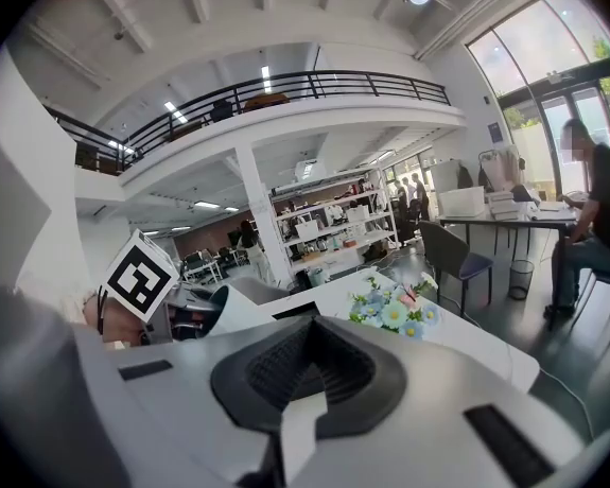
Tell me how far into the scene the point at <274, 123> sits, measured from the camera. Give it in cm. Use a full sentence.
The distance from the camera to the point at <274, 123> is 205.0 centimetres.
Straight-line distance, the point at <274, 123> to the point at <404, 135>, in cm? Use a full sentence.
In the real scene, the point at <274, 123> and the point at <404, 135> are separated by 384.5 centimetres, point to point.
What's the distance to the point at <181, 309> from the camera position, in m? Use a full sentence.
The point at <181, 309> lies at roughly 0.151 metres from the camera.
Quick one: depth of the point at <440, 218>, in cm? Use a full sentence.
Relative to the camera, the point at <440, 218> sits at a depth of 121.5 centimetres.
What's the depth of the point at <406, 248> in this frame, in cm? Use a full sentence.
Seen from the camera, the point at <406, 248> lies at a depth of 276.0 centimetres.
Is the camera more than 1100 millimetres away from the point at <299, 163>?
Yes
